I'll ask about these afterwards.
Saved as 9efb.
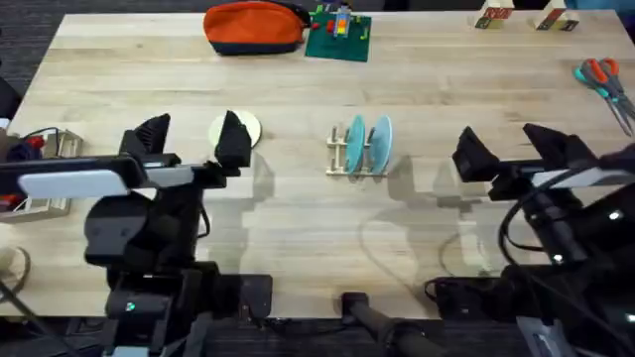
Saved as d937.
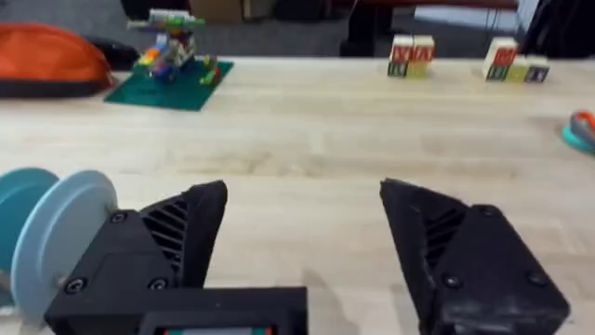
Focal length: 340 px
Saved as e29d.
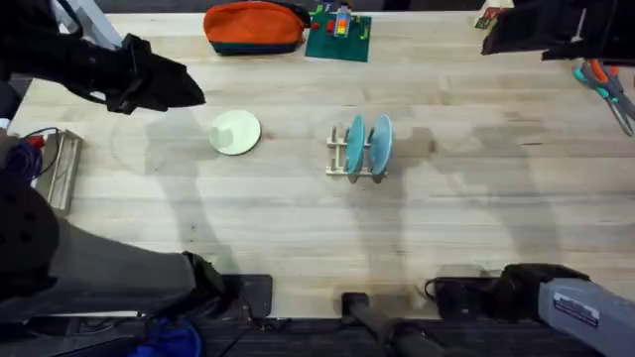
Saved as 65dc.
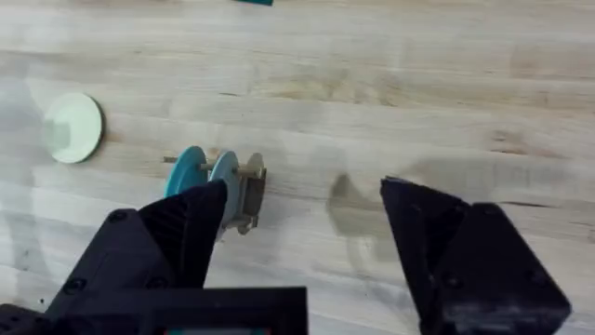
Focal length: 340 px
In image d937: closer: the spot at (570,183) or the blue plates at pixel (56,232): the blue plates at pixel (56,232)
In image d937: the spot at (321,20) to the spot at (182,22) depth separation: 249.5 cm
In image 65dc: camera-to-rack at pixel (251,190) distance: 47.7 cm
